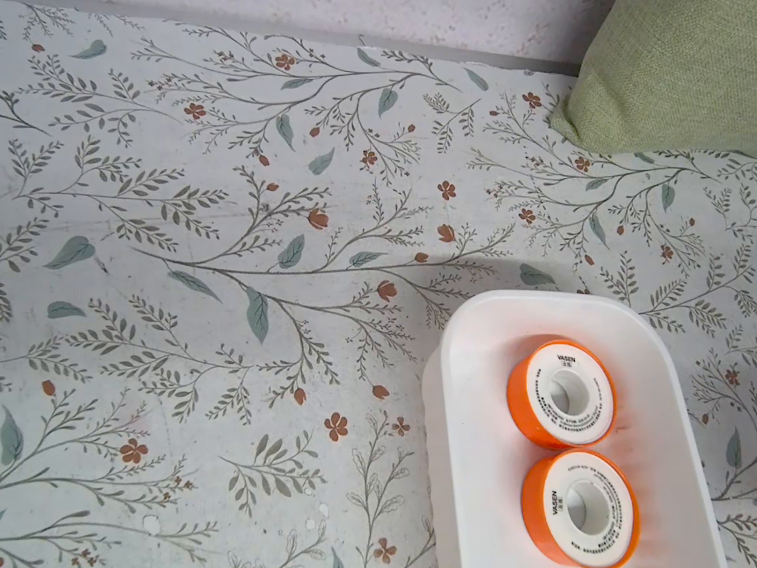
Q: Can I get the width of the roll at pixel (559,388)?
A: Around 2.9in across.
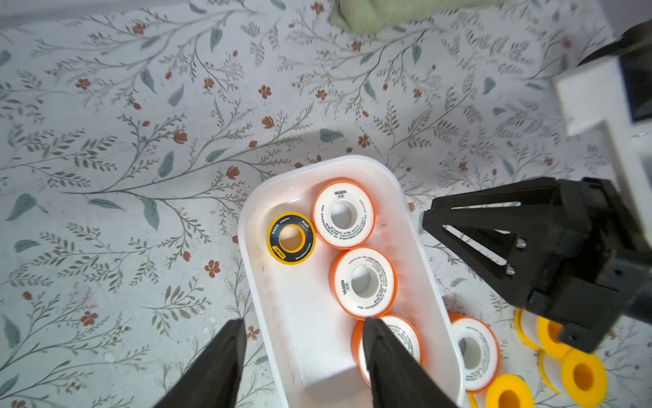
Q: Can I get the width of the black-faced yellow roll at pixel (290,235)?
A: Around 2.0in across.
